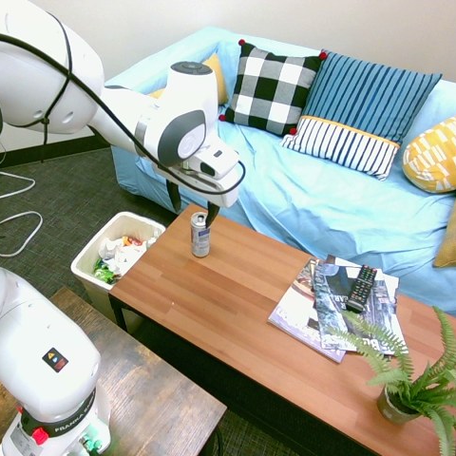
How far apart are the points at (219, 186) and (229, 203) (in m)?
0.04
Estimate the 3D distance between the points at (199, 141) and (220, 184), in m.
0.11
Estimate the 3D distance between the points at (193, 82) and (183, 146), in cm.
10.0
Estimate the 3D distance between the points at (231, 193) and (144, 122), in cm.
22.5
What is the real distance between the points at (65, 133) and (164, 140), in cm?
19.2
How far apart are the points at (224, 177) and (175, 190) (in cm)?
16.2
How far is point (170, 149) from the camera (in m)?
0.57
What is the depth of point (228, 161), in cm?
68.0
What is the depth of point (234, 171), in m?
0.70
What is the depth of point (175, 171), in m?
0.77
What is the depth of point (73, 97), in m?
0.36
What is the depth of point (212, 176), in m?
0.68
